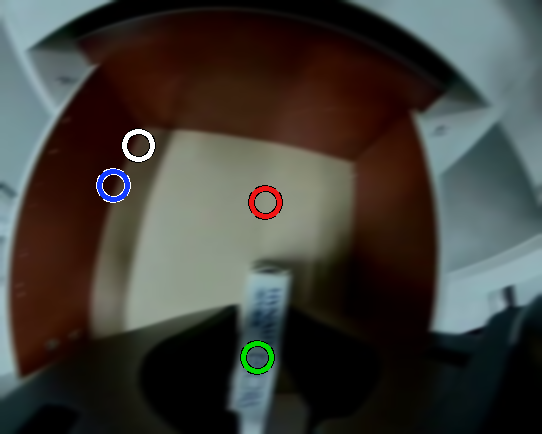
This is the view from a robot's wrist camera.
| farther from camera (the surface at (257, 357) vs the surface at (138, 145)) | the surface at (138, 145) |
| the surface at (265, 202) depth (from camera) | 6.7 in |
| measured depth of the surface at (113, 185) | 5.8 in |
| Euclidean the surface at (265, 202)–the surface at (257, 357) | 5.2 in |
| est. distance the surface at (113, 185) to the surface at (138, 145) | 2.3 in |
